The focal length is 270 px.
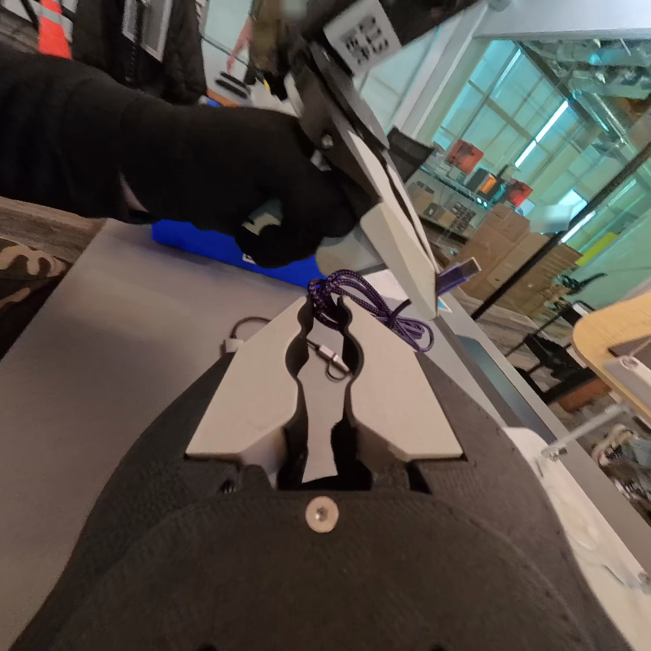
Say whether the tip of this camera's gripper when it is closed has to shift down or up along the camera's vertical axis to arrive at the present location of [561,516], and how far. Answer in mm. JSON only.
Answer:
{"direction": "down", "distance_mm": 237}

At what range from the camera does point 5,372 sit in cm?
19.0

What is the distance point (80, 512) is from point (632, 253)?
5999 mm

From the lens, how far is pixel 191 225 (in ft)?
1.144

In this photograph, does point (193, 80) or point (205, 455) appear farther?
point (193, 80)

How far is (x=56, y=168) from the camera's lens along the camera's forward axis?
0.181 meters

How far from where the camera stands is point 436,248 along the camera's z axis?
12.964ft

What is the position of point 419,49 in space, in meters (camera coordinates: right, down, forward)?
(1.385, -4.079, 4.034)

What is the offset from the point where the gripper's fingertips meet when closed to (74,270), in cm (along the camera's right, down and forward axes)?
(-25.2, -4.1, 12.2)

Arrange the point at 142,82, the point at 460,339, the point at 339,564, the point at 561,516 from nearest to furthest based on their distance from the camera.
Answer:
the point at 339,564
the point at 561,516
the point at 460,339
the point at 142,82

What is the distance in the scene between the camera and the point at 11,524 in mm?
144

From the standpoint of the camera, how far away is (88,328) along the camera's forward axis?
0.238 metres

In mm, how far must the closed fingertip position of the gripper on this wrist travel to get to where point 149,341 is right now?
196

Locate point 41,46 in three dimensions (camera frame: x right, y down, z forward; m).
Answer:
(-2.308, -2.261, 2.217)

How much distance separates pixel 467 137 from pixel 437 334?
571.7 cm

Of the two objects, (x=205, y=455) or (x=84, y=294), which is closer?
(x=205, y=455)

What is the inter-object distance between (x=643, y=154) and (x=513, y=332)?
86.38 inches

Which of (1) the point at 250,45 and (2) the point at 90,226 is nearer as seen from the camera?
(1) the point at 250,45

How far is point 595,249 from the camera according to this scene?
14.321ft

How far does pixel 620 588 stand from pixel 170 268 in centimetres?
61.7

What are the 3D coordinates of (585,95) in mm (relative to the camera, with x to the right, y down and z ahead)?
(3955, -3507, 4157)

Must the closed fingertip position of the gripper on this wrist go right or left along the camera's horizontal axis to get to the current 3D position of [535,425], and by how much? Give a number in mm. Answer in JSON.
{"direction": "right", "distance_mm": 354}

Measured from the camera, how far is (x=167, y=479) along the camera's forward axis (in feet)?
0.190

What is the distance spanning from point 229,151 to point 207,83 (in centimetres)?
190.1

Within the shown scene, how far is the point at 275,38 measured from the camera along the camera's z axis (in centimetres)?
16.2

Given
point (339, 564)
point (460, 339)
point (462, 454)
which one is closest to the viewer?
point (339, 564)

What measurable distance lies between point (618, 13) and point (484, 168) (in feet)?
8.578
